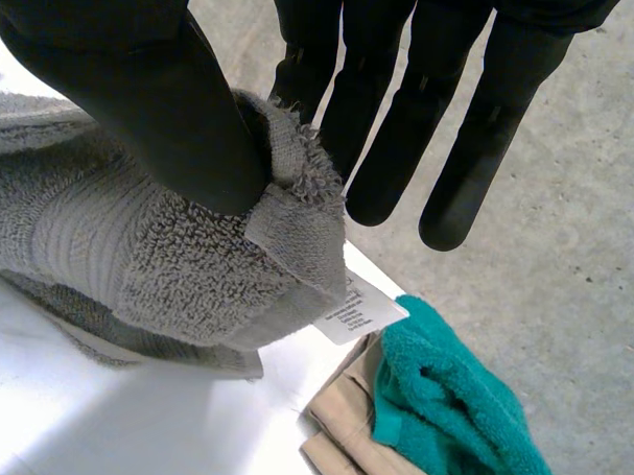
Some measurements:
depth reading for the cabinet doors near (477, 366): Cabinet doors not visible.
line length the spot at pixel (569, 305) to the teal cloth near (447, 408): 441 millimeters.
